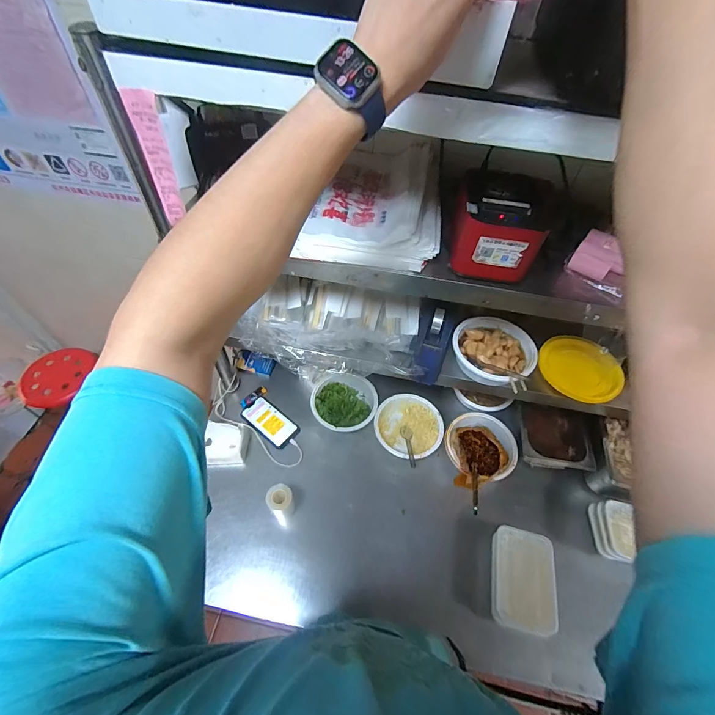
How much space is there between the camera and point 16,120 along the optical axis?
0.876 meters

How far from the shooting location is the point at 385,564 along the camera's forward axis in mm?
763

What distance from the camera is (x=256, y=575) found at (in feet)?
2.442

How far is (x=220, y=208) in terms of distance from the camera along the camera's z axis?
0.812 ft

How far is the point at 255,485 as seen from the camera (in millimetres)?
851

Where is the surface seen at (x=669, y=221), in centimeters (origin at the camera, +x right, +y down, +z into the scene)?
(15.6, -6.8, 17.8)

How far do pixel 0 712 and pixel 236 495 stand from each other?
724 mm

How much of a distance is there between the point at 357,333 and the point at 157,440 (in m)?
0.560

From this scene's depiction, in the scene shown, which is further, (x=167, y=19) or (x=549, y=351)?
(x=549, y=351)

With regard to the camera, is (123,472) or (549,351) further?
(549,351)

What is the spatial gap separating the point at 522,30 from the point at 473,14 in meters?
0.347

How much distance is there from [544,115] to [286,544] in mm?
860

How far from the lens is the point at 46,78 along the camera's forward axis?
2.604ft

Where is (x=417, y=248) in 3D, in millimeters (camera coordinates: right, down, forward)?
(96, -173, 566)

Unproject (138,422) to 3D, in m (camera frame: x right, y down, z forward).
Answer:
(-0.127, 0.038, 0.207)

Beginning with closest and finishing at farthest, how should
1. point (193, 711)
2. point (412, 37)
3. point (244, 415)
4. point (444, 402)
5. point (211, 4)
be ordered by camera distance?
1. point (193, 711)
2. point (412, 37)
3. point (211, 4)
4. point (244, 415)
5. point (444, 402)

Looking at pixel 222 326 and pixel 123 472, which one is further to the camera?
pixel 222 326

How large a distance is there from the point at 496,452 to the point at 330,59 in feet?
2.734

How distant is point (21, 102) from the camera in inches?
33.36

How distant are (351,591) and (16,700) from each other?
0.691 metres

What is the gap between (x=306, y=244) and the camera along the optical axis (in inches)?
22.86

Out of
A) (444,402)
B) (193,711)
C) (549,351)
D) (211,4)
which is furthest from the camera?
(444,402)

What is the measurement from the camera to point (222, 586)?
730 millimetres
